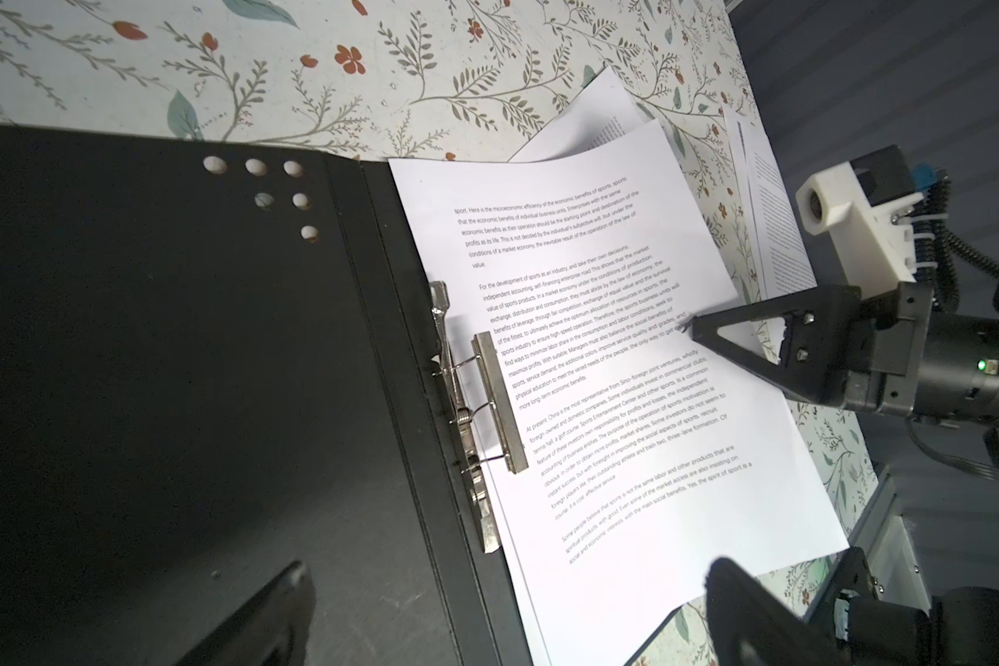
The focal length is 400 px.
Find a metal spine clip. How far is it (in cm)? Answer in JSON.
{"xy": [483, 358], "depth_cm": 19.9}
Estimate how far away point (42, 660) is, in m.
0.118
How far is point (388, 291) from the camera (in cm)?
20.1
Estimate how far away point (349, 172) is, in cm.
20.2
